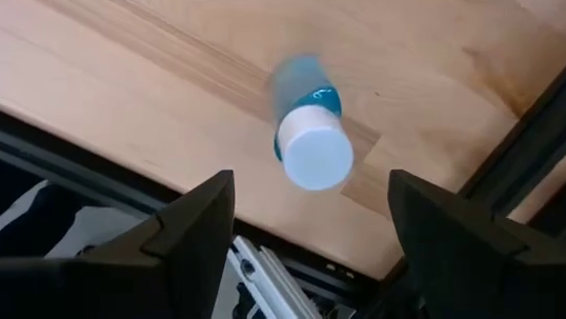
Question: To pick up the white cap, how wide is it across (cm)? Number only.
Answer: 2.1

